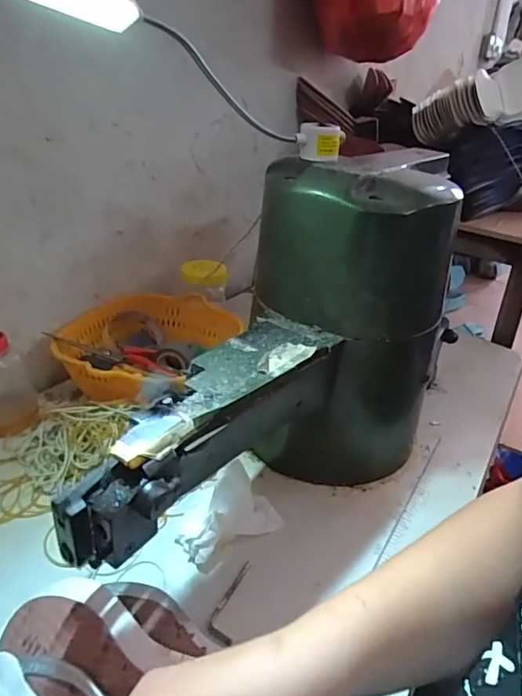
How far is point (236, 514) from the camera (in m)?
0.45
